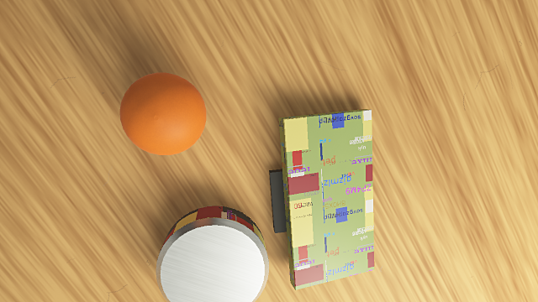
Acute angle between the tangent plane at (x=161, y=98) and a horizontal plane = 25 degrees
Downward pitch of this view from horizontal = 77 degrees
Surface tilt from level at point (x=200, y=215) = 90 degrees
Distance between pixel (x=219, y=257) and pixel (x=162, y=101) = 0.121 metres
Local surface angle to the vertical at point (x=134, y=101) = 53 degrees
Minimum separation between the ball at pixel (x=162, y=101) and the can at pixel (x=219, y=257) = 0.052 metres
